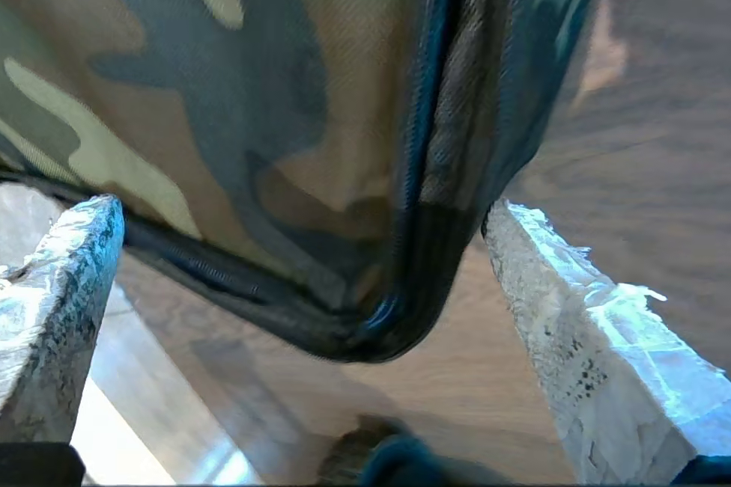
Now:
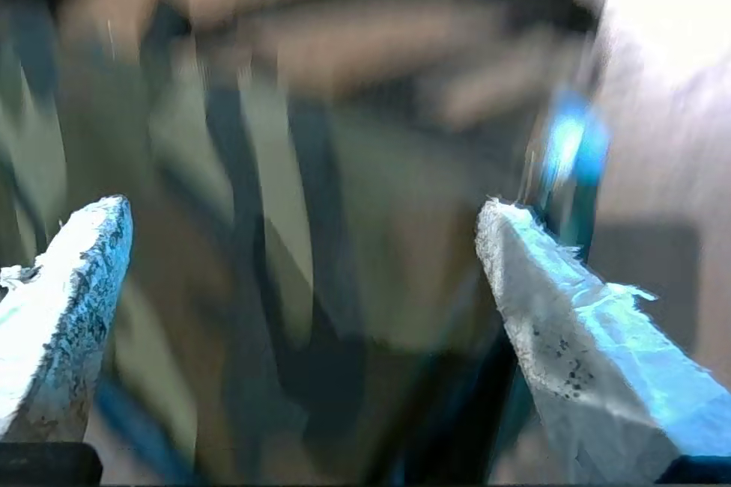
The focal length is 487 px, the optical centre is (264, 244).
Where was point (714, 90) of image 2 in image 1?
out of view
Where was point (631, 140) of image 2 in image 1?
out of view
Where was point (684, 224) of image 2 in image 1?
out of view
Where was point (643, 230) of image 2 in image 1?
out of view
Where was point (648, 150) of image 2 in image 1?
out of view
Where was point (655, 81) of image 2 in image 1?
out of view
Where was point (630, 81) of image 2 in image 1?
out of view
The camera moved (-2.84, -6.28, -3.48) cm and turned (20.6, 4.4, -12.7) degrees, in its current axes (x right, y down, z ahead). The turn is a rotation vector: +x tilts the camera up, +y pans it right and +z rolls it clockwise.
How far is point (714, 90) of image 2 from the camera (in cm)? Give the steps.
Same point in image 1: out of view, so can't triangulate
Depth ≈ 21.8 cm
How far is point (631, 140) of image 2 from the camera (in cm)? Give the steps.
Same point in image 1: out of view, so can't triangulate
Depth ≈ 23.8 cm
